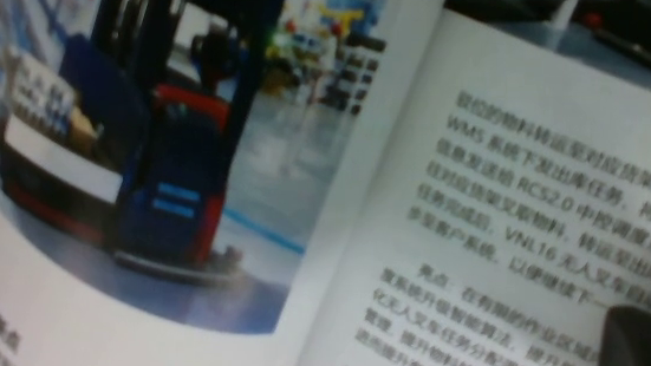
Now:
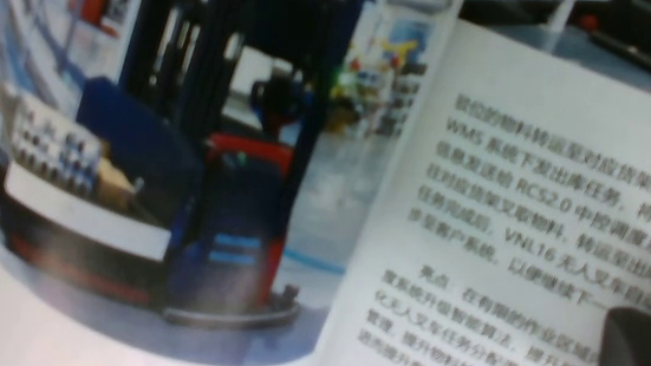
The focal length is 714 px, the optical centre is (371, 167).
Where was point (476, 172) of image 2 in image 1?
[477, 171]
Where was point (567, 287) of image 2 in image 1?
[568, 286]
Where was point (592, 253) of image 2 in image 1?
[594, 252]
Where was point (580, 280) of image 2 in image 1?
[581, 279]
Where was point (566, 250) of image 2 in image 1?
[567, 250]
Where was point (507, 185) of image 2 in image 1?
[508, 184]
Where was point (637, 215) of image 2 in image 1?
[639, 214]
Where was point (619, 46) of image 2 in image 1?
[623, 44]
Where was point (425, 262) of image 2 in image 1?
[425, 261]
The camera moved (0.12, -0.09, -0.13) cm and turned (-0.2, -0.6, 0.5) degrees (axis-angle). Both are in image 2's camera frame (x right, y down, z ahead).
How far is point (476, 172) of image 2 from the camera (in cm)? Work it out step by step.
In image 1: (477, 171)
Lens distortion: small
Without the rotation = (477, 171) rotated by (0.2, 0.6, -0.5) degrees = (485, 168)
Parallax in x = 485 − 476 = 9 px, too small to triangulate
Depth ≈ 11.9 cm
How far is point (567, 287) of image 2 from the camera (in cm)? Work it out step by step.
In image 1: (568, 286)
Lens distortion: small
Without the rotation = (568, 286) rotated by (0.2, 0.6, -0.5) degrees = (577, 282)
Parallax in x = 577 − 567 = 10 px
Pixels from centre = 577 − 371 = 206 px
Depth = (focal length × move right − pixels from centre × move ahead) / parallax = (714 × 0.12 − 206 × (-0.13)) / 10 = (85.68 − (-26.78)) / 10 = 112.46 / 10 = 11.2 cm
